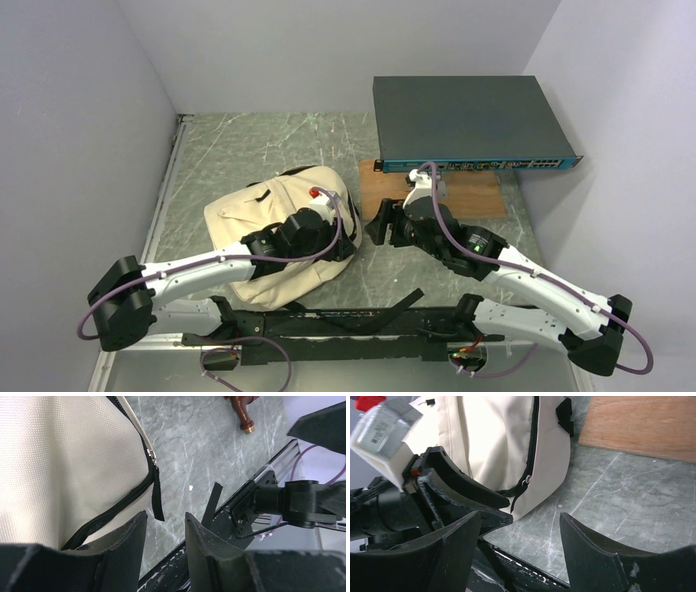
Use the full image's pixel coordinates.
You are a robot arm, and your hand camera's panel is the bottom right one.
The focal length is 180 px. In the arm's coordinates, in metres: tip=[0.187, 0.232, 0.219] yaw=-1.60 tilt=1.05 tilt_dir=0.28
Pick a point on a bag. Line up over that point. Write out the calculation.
Bag: pixel (493, 437)
Where the gripper would land: (575, 513)
Gap right in the image ~ -0.095 m
Gap up in the image ~ 0.117 m
Image right, in the arm's axes = (cos(yaw), sin(yaw)) = (cos(-1.60), sin(-1.60)) = (-0.029, -1.000)
Image up, in the arm's axes = (-sin(yaw), cos(yaw)) = (1.000, -0.029)
Move = gap right * image right + gap up * image up = -0.095 * (-0.029, -1.000) + 0.117 * (1.000, -0.029) = (0.120, 0.092) m
Goal = tip + move = (0.187, 0.232) + (0.120, 0.092) = (0.307, 0.324) m
Length of the move = sqrt(0.120**2 + 0.092**2) = 0.151 m
Lined up before the move (within 0.02 m)? 0.151 >= 0.02, so no
